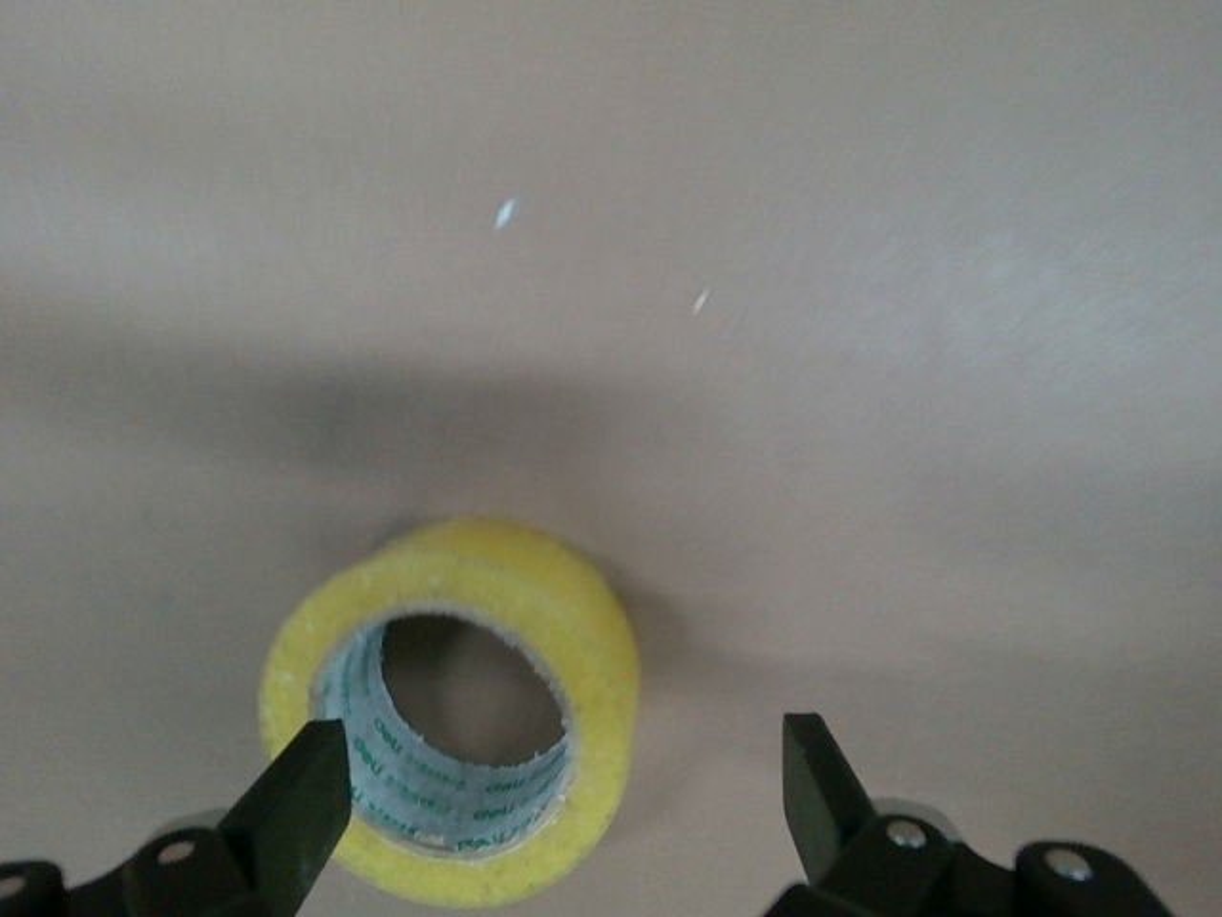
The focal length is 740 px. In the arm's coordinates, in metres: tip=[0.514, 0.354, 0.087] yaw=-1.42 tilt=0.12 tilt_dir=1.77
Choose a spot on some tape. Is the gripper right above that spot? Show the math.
Tape: at (451, 831)
Spot straight below the gripper: (586, 677)
Offset right in the image ≈ -0.041 m
Offset up in the image ≈ -0.053 m
Image right, in the arm's axes = (cos(yaw), sin(yaw)) = (cos(-1.42), sin(-1.42)) = (0.150, -0.989)
Image up, in the arm's axes = (-sin(yaw), cos(yaw)) = (0.989, 0.150)
Move = offset right × image right + offset up × image up = -0.041 × (0.150, -0.989) + (-0.053) × (0.989, 0.150) = (-0.059, 0.033) m
Target = tip + move = (0.514, 0.354) + (-0.059, 0.033) = (0.455, 0.387) m
Distance to move = √((-0.059)² + 0.033²) = 0.068 m
Lined up (within 0.02 m)? 0.068 ≥ 0.02, so no
